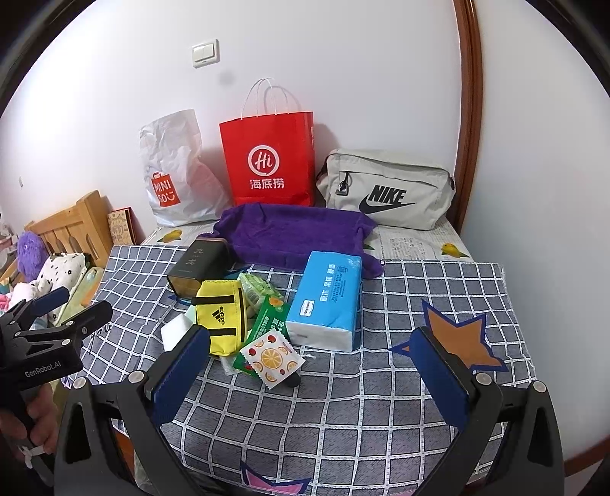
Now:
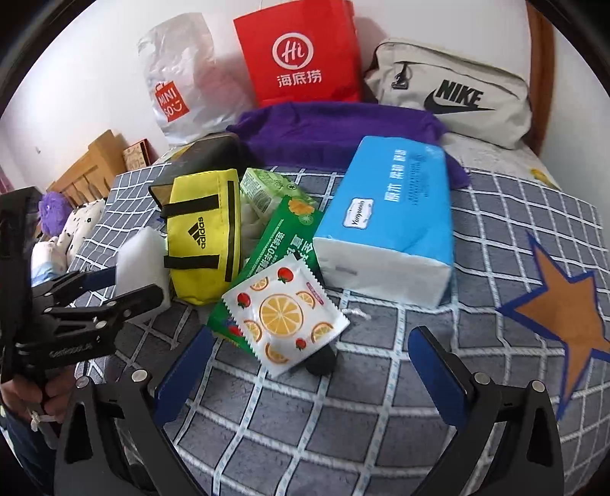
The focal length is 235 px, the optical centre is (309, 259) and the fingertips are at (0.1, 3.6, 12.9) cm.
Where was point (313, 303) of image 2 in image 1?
[287, 352]
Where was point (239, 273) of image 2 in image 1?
[247, 338]
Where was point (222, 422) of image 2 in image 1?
[242, 418]
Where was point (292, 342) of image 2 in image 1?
[278, 371]
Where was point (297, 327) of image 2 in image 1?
[280, 364]
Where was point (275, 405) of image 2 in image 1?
[271, 405]
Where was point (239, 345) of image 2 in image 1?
[251, 374]
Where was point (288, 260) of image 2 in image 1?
[272, 331]
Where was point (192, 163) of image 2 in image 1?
[200, 263]
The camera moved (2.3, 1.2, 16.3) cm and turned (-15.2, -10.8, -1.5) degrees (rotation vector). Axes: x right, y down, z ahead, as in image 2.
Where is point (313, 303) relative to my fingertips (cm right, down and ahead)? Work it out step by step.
Same point in image 1: (287, 352)
Lens distortion: too large to triangulate
Estimated depth ≈ 15.3 cm
Right of the camera = (x - centre x) · depth / focal length = (313 - 309) · 15.3 / 235 = 0.3 cm
Down from the camera = (y - centre y) · depth / focal length = (303 - 259) · 15.3 / 235 = 2.9 cm
Offset = (right, down, depth) - fingertips = (0.3, 2.9, 15.3) - (0.1, 3.6, 12.9) = (0.2, -0.7, 2.4) cm
Would closing now pinch that exact spot? no
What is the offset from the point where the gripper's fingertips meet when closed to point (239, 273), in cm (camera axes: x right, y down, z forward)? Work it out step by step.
Same point in image 1: (247, 338)
Lens distortion: too large to triangulate
Estimated depth ≈ 16.3 cm
Right of the camera = (x - centre x) · depth / focal length = (239 - 309) · 16.3 / 235 = -4.9 cm
Down from the camera = (y - centre y) · depth / focal length = (273 - 259) · 16.3 / 235 = 1.0 cm
Offset = (right, down, depth) - fingertips = (-4.9, 1.0, 16.3) - (0.1, 3.6, 12.9) = (-5.0, -2.6, 3.4) cm
Would closing now pinch that exact spot? no
